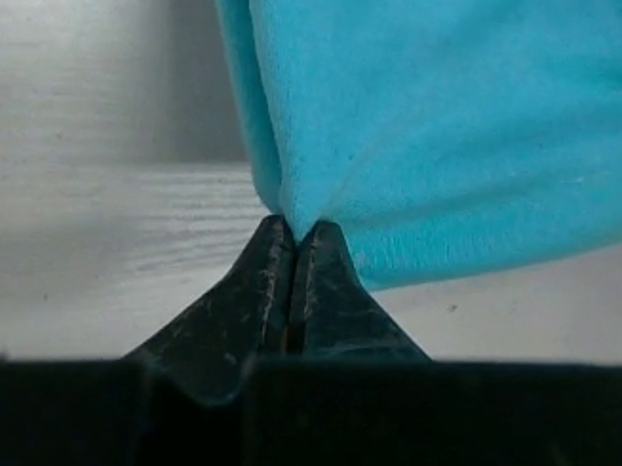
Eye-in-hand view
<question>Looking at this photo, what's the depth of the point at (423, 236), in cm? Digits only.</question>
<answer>17.7</answer>
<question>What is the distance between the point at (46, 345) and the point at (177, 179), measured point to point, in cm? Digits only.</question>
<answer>5.7</answer>
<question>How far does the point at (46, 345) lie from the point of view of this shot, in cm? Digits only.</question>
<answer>20.8</answer>
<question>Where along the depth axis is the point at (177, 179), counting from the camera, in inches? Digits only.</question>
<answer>8.3</answer>
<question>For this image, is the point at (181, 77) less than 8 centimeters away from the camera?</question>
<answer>No</answer>
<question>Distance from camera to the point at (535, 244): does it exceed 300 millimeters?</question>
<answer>No</answer>
